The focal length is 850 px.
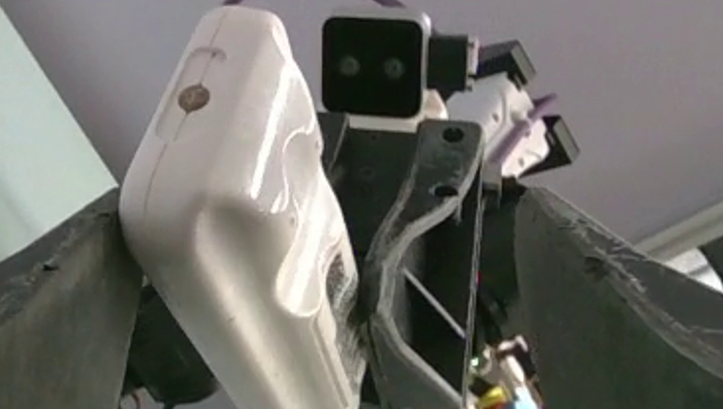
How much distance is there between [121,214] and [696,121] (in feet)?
2.587

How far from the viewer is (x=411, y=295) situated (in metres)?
0.252

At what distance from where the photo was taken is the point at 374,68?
1.096 ft

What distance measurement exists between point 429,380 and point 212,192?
0.128 m

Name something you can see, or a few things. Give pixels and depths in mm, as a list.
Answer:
- remote [257,238]: 140 mm

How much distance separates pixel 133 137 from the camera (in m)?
0.867

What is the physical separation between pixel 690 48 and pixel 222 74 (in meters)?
0.751

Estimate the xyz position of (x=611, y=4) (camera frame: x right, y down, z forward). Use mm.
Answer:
(235, -188, 788)

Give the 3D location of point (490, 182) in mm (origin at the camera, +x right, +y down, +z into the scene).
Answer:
(47, -9, 314)

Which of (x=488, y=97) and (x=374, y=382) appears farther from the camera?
(x=488, y=97)

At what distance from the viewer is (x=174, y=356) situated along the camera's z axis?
565 millimetres

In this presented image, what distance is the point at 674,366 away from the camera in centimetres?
7.9

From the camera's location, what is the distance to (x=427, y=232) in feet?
0.909

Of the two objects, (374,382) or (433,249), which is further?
(433,249)

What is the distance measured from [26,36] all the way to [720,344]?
0.855 meters

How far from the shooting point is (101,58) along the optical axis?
836 millimetres

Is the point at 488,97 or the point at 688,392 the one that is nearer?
the point at 688,392

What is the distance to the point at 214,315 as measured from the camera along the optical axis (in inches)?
5.80
